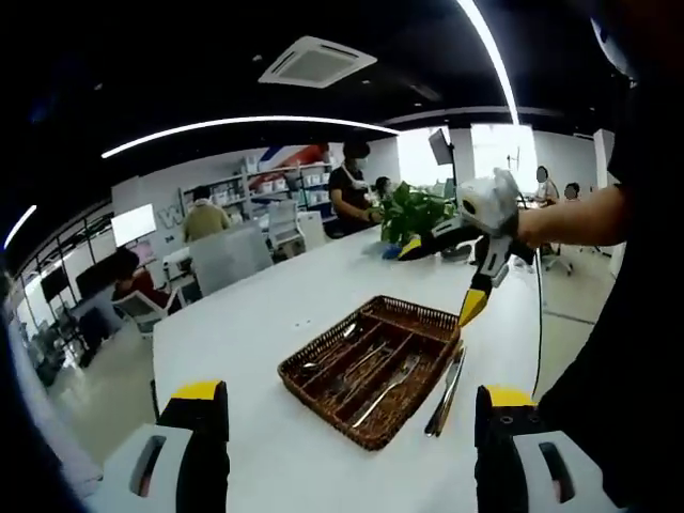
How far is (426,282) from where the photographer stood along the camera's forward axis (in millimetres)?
768

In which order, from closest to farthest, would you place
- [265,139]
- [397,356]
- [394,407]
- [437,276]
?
[394,407], [397,356], [437,276], [265,139]

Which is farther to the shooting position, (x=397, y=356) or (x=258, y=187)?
(x=258, y=187)

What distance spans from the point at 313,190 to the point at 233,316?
5.41 m

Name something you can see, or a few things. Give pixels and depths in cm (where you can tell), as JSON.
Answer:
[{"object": "cable", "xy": [540, 321]}, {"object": "potted plant", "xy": [419, 210], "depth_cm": 79.4}, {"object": "loose knives", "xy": [451, 378], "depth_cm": 38.3}, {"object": "basket", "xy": [321, 404]}]

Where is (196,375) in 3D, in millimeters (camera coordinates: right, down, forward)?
(-415, 253, 443)

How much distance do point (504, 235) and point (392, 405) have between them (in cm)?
32.7

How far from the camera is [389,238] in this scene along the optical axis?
2.975 feet

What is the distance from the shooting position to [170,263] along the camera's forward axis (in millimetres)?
2033

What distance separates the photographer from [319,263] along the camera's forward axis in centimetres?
108.7

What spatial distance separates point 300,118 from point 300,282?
3884 mm

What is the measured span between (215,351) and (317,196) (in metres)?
5.58

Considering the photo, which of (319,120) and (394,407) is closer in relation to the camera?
(394,407)

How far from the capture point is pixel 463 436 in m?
0.27

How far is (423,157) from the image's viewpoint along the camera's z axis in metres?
4.94

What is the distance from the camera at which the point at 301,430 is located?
0.32 metres

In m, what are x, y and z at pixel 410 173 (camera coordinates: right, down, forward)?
(1.460, -2.752, 5.352)

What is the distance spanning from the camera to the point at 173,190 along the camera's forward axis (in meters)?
3.54
